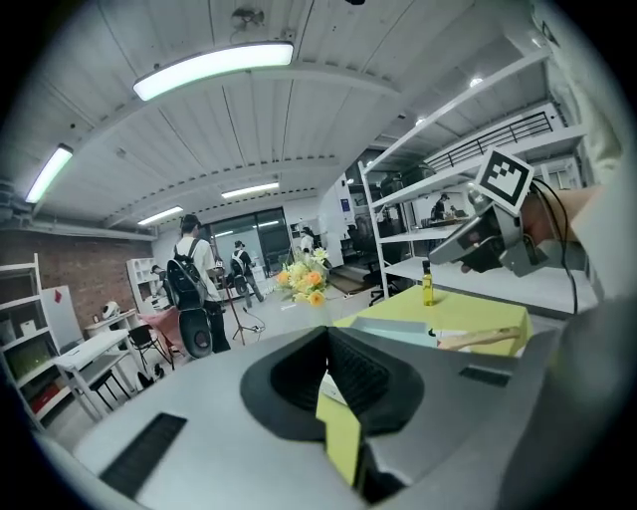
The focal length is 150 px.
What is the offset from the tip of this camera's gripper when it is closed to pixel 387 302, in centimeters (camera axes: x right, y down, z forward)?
(34.4, 20.3, 63.6)

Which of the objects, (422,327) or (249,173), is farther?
(249,173)

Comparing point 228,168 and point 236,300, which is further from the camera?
point 236,300

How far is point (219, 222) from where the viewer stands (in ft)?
13.966

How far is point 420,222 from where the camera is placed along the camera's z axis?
19.125 ft

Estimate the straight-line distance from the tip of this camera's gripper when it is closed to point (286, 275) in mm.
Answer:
349

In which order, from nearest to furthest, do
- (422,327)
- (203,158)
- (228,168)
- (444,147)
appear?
1. (422,327)
2. (444,147)
3. (203,158)
4. (228,168)

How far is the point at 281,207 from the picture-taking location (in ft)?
15.415

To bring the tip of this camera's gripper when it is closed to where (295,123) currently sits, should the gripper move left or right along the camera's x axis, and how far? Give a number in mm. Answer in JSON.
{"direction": "left", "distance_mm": 392}

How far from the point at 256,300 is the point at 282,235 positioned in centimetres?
213.1

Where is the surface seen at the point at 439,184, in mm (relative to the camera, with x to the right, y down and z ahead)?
(1011, -600, 1030)

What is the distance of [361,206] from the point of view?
5319 millimetres

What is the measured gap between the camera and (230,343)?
1.912m

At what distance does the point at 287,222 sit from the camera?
456.8cm

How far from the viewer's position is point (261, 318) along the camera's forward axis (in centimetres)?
262.7

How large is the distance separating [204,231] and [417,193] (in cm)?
554.9

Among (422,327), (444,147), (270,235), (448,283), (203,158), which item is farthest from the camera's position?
(270,235)

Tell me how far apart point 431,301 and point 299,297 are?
1.930 feet

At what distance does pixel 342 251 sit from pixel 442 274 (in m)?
3.765

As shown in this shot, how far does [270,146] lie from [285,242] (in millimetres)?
2980

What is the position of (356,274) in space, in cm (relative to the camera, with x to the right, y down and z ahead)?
(90.7, 52.0, 381.5)

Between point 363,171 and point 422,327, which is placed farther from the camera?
point 363,171

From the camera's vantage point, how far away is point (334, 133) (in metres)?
2.174

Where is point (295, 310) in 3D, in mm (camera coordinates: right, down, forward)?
(-514, 1078, 2769)

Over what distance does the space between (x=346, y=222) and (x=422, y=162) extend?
12.877 feet

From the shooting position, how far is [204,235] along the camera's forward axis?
4.144m

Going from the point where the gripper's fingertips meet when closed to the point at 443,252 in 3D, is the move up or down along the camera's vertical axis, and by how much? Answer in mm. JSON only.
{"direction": "up", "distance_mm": 56}
